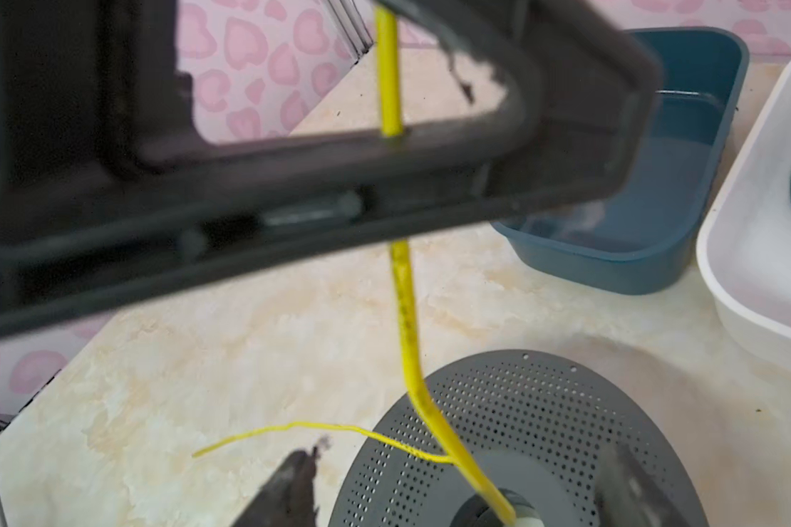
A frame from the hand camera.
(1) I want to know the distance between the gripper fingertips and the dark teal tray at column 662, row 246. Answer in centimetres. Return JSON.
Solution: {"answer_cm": 24.8}
